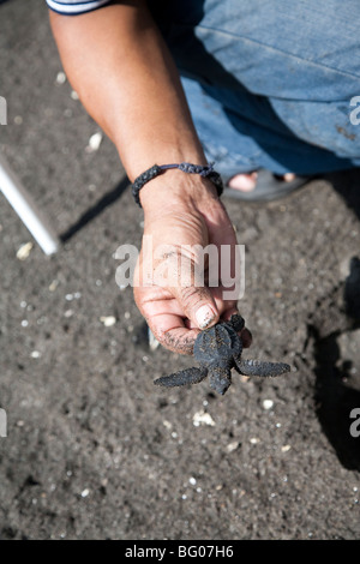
how long the beaded bracelet at (x=180, y=167) in real life
(in meters) 0.07 meters.
